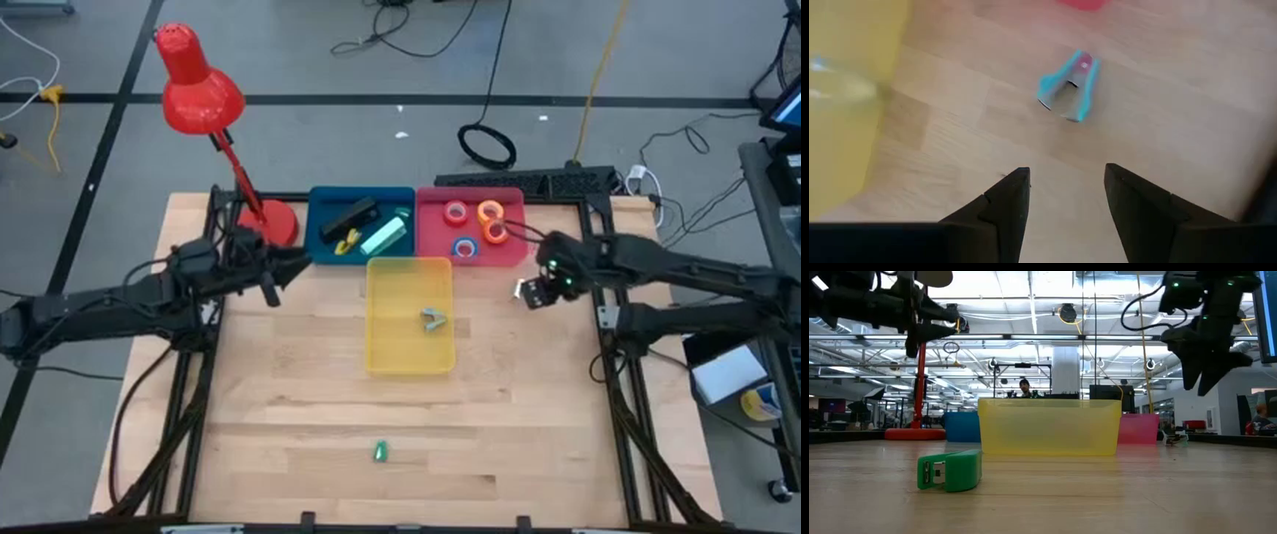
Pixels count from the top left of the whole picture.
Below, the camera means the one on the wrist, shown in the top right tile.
(1) Under 6 cm from my fingertips to the teal staple remover at (1066, 95)?
Solution: No
